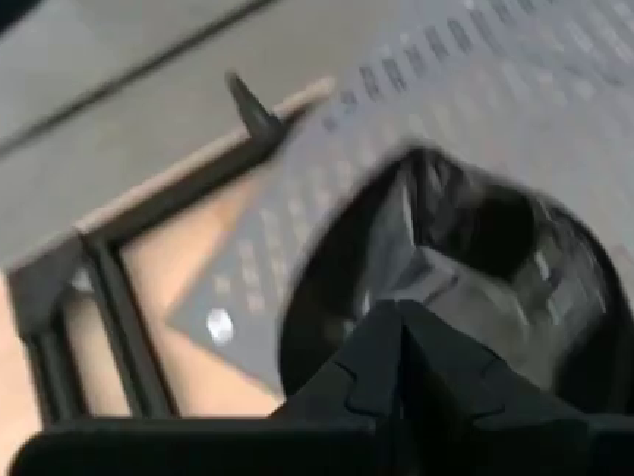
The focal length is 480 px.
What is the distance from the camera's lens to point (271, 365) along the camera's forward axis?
167mm

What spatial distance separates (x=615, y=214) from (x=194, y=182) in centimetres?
30.5

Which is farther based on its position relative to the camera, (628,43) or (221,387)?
(628,43)

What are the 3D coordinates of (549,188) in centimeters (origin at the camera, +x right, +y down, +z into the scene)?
(16.0, -3.4, 31.3)

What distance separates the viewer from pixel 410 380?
87 mm

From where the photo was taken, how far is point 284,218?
19.2 cm

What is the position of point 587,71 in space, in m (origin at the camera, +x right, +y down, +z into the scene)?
(0.209, -0.129, 0.349)

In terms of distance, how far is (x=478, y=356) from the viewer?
0.243 ft

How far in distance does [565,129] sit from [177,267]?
30.1 centimetres

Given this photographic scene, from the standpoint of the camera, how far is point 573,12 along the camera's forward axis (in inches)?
14.89

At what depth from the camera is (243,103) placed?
15.43 inches

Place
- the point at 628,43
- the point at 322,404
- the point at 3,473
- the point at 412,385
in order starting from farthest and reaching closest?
1. the point at 628,43
2. the point at 3,473
3. the point at 412,385
4. the point at 322,404

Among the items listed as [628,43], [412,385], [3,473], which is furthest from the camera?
[628,43]

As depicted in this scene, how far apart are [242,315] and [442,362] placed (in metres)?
0.115

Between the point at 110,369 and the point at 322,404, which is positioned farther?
the point at 110,369

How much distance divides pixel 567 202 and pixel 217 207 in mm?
253

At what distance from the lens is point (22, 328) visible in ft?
1.132

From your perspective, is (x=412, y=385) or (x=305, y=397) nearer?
(x=305, y=397)

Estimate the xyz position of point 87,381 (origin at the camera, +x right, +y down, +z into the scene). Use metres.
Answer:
(-0.152, 0.095, 0.325)

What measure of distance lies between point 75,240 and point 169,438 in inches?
14.72

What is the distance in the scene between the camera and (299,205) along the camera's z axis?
0.194 meters

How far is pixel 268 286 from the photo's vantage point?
0.593 feet

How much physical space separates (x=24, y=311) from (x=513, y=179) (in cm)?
35.8
